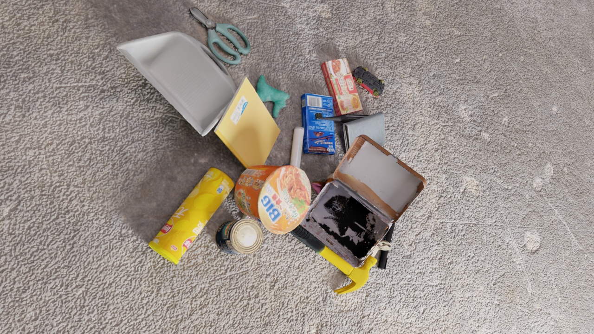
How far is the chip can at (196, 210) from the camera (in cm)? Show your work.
Edges: (223, 171), (161, 255)
Real span across the line of sight ≈ 22.3 cm
Span in pixels = √((223 - 161)² + (255 - 171)²) = 104 px
Focal length ≈ 430 px
Distance = focal length · real span / span in pixels = 430 · 22.3 / 104 = 92.2 cm
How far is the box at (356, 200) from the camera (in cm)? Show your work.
Edges: (397, 158), (333, 251)
Real span across the line of sight ≈ 25.4 cm
Span in pixels = √((397 - 333)² + (251 - 158)²) = 113 px
Distance = focal length · real span / span in pixels = 430 · 25.4 / 113 = 96.7 cm
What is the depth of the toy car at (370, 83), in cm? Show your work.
Edges: (354, 70), (382, 91)
Real span across the line of sight ≈ 10.3 cm
Span in pixels = √((382 - 354)² + (91 - 70)²) = 35 px
Distance = focal length · real span / span in pixels = 430 · 10.3 / 35 = 126.5 cm
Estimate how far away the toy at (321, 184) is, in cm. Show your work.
Edges: (313, 181), (392, 235)
Real span across the line of sight ≈ 23.9 cm
Span in pixels = √((392 - 313)² + (235 - 181)²) = 96 px
Distance = focal length · real span / span in pixels = 430 · 23.9 / 96 = 107.1 cm
